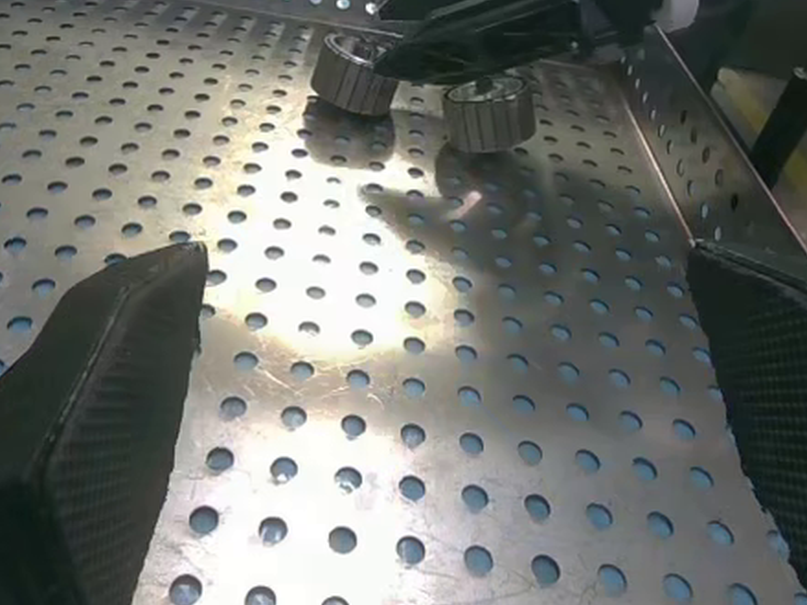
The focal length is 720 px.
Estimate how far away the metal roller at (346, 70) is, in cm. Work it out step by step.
Physical size ≈ 3.4 cm
Endpoints: (319, 61), (395, 88)
Size in pixels = √((395 - 319)² + (88 - 61)²) = 81 px
Distance from the camera = focal length · physical size / size in pixels = 720 · 3.4 / 81 = 30.2 cm
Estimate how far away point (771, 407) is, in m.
0.081
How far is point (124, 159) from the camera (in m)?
0.254
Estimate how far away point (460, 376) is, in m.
0.196
